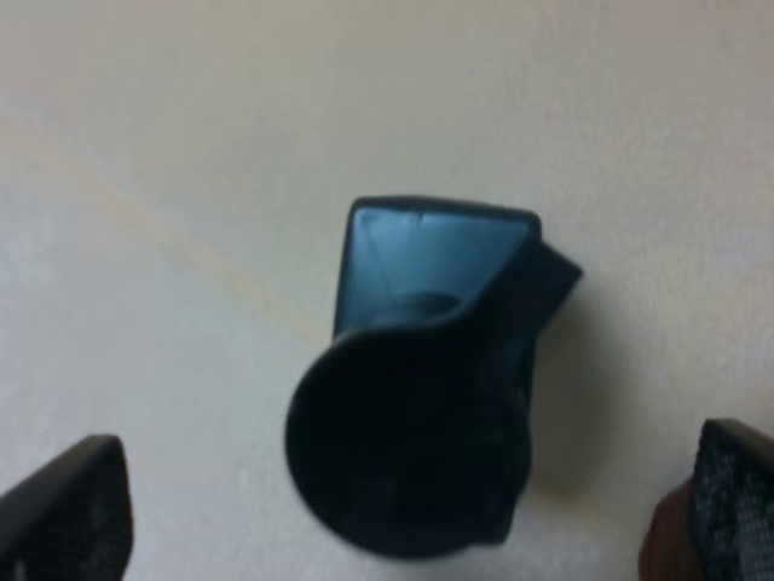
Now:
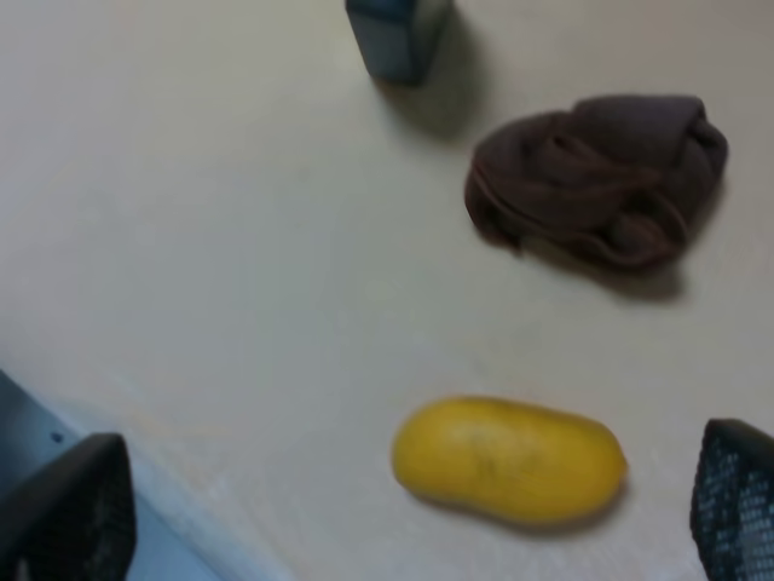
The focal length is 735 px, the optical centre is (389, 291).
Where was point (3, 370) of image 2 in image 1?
out of view
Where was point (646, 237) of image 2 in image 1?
out of view
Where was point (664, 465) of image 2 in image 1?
out of view
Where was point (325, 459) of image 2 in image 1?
out of view
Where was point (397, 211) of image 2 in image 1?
out of view
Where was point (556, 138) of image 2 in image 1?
out of view
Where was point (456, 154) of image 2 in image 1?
[609, 522]
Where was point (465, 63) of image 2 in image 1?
[589, 342]
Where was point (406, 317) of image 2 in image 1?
out of view
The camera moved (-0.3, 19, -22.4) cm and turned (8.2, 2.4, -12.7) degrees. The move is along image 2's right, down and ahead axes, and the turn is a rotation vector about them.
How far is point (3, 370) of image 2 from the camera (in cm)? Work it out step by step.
Match in image 1: out of view, so can't triangulate
Estimated depth ~ 44.9 cm
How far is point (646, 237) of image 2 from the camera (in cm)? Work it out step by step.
Match in image 1: out of view, so can't triangulate
Estimated depth ~ 37.8 cm
